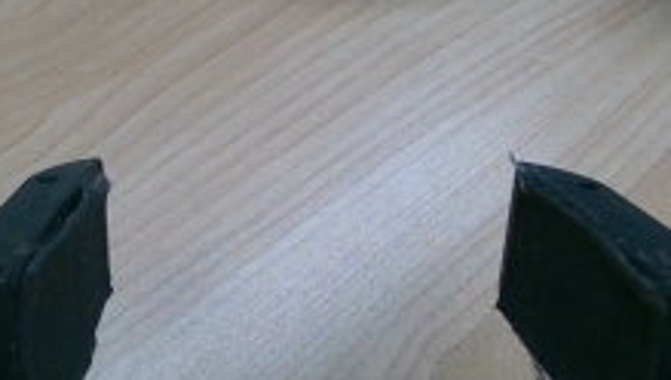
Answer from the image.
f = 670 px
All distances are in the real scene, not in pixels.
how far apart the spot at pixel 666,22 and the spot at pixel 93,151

Approximately 0.172 meters

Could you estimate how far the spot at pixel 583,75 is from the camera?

Approximately 0.196 meters

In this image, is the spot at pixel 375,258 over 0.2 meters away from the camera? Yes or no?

No

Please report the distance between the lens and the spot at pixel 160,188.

Approximately 0.167 meters

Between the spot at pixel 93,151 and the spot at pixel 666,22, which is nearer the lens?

The spot at pixel 93,151

